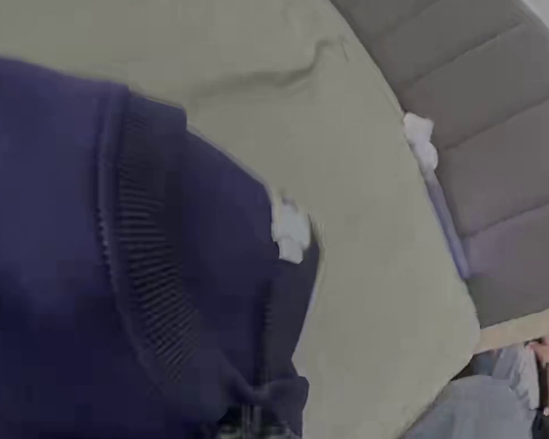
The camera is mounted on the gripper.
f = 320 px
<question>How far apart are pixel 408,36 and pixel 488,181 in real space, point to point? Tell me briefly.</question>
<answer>Around 36.5 cm.</answer>
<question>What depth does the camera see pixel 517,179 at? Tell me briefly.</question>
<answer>Looks like 44.7 cm.</answer>
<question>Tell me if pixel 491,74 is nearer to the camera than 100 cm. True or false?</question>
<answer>true</answer>
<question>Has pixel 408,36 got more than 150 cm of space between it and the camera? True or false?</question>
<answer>false</answer>
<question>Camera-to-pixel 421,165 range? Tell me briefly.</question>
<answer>The depth is 49.9 cm.</answer>
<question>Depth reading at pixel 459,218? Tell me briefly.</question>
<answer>Its depth is about 51.5 cm.</answer>
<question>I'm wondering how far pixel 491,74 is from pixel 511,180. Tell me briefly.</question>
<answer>Close to 20.6 cm.</answer>
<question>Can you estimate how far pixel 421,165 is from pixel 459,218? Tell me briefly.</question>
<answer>It's about 12.0 cm.</answer>
